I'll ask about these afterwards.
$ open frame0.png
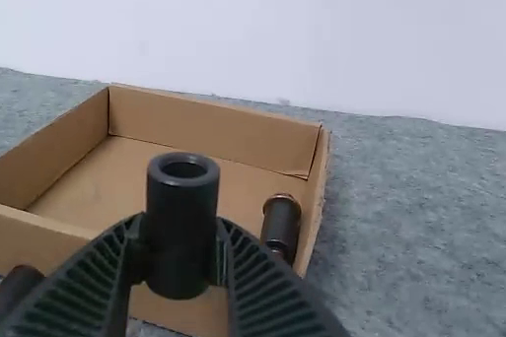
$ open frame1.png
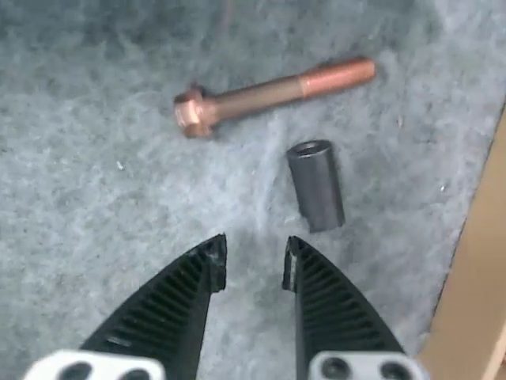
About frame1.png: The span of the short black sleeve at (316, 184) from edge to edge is 1.8 centimetres.
